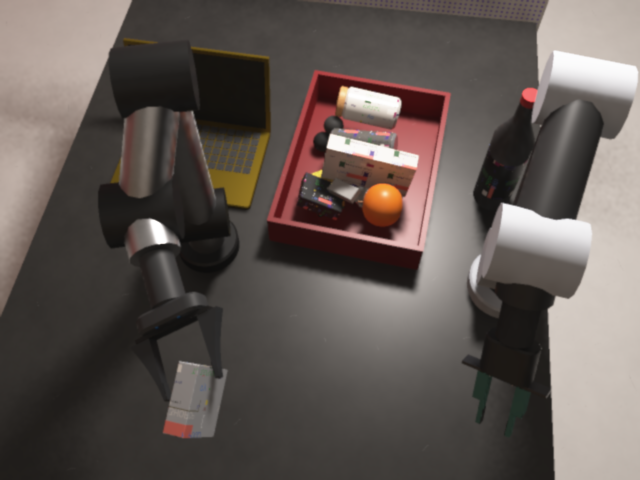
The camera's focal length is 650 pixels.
**Question:** What's the range from the camera to the bottle at <506, 156>?
**Answer:** About 119 centimeters.

**Question:** depth of the jar at <368, 107>
**Answer:** About 133 centimeters.

**Question:** I'd like to know the distance between the box at <318, 197> and the bottle at <506, 156>.
**Answer:** About 36 centimeters.

**Question:** Let me know how far beyond the box at <318, 197> the spot at pixel <374, 53> sits along the viewing direction.
**Answer:** About 29 centimeters.

**Question:** Compute the norm of the vector from the spot at pixel <633, 369> to the jar at <368, 107>.
**Answer:** About 118 centimeters.

**Question:** How much distance separates the camera from the spot at pixel <280, 213>?
**Answer:** About 131 centimeters.

